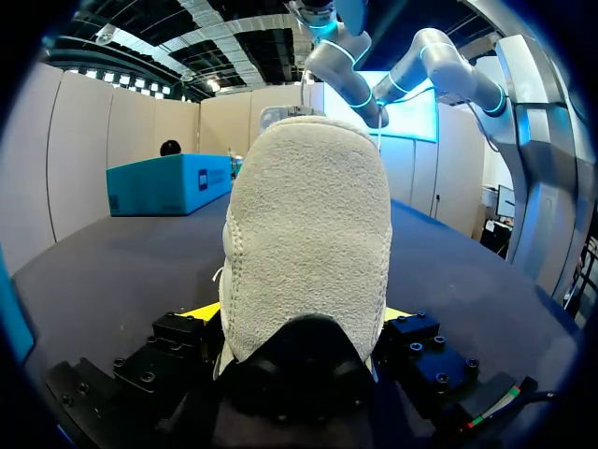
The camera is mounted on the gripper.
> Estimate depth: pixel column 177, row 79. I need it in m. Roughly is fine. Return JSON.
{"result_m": 3.39}
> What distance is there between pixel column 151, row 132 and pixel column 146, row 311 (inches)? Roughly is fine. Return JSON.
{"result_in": 99}
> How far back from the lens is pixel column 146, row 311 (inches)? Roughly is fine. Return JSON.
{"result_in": 5}
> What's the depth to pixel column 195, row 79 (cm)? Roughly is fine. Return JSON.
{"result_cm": 386}
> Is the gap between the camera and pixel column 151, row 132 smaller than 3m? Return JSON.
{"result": true}
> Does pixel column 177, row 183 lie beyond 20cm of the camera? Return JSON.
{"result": true}
